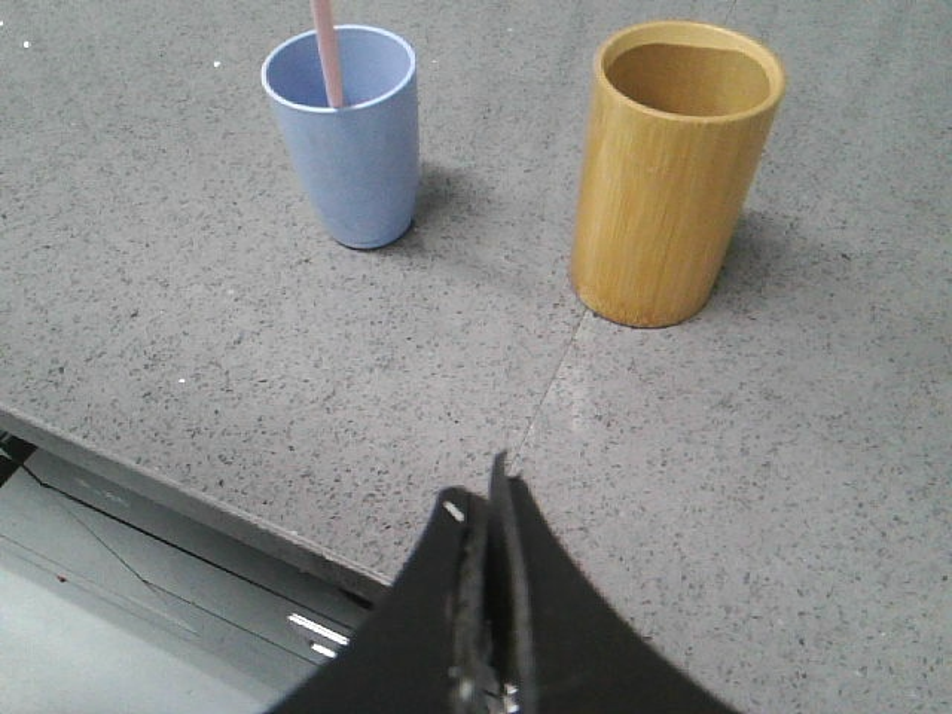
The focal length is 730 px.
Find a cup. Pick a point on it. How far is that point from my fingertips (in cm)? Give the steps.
Where the fingertips would meet: at (490, 541), depth ≈ 11.7 cm
Cup: at (354, 152), depth ≈ 37.1 cm
Forward = object depth - fingertip depth = 37.1 - 11.7 = 25.4 cm
Right of the fingertips ≈ -6.2 cm
Down from the fingertips ≈ -12.7 cm
Straight-line distance = √(forward² + right² + down²) = √(25.4² + (-6.2)² + (-12.7)²) = 29.1 cm
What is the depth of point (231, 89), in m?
0.55
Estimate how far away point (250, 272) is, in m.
0.43
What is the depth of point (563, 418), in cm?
36.4
